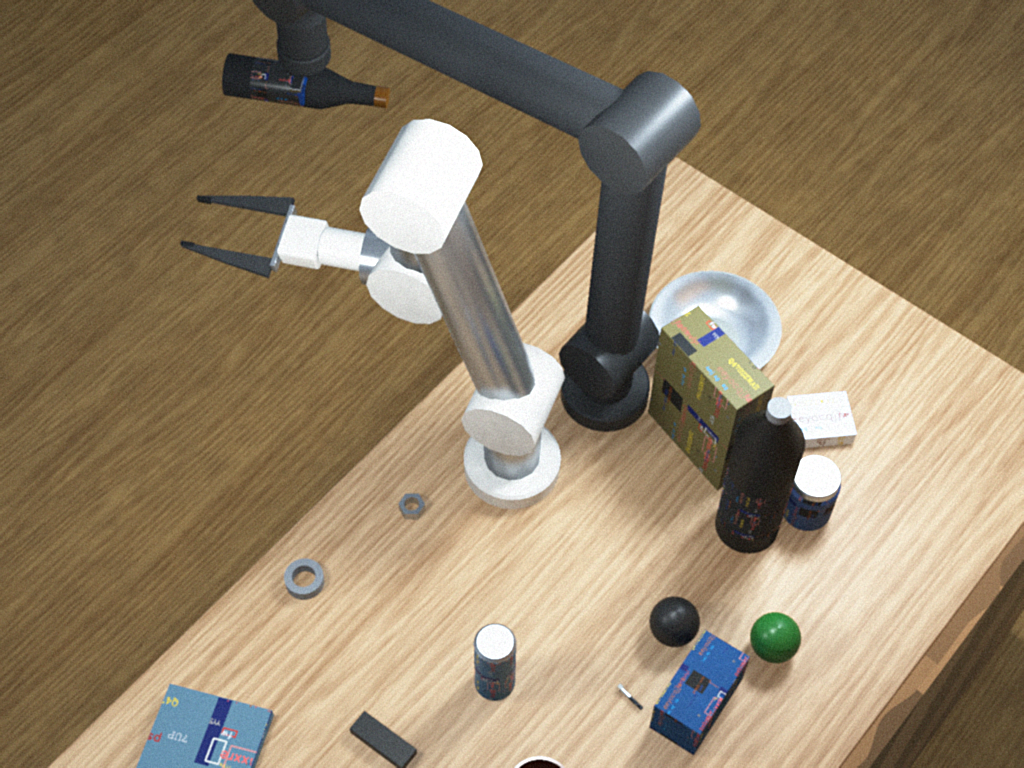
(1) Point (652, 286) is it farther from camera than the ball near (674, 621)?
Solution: Yes.
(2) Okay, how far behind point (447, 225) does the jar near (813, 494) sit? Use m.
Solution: Roughly 0.37 meters.
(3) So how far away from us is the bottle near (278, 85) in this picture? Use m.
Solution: Roughly 2.30 meters.
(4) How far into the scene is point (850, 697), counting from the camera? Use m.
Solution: Roughly 2.14 meters.
